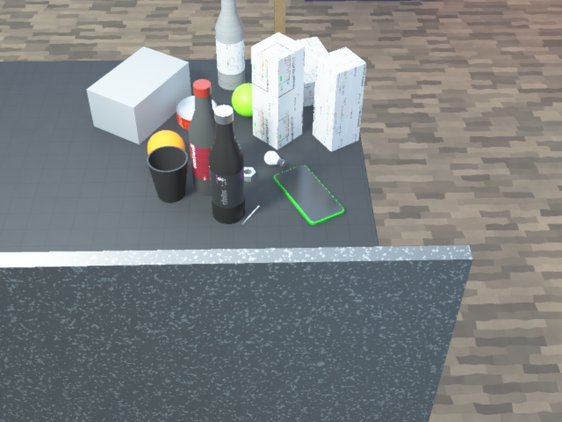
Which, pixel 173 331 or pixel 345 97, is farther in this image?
pixel 345 97

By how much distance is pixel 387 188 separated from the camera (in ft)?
8.589

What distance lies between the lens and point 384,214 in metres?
2.528

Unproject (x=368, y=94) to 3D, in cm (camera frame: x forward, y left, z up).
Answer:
(301.2, -34.4, 45.8)

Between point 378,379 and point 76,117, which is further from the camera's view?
point 76,117

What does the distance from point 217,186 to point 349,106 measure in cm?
32.8

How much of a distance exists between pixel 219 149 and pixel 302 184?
23.1 centimetres

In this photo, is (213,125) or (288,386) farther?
(213,125)

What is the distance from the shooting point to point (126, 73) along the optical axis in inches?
61.51

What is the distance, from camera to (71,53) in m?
3.203

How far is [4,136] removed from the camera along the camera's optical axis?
5.113 feet

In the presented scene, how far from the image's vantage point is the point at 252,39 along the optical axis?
129.79 inches

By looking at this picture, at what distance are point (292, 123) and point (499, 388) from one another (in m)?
1.005

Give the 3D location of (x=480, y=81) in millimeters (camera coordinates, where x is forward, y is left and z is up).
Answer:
(3085, -806, 522)

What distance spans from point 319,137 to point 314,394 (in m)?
0.702

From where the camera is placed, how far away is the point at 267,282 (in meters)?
0.812

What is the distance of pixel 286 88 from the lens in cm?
145.3
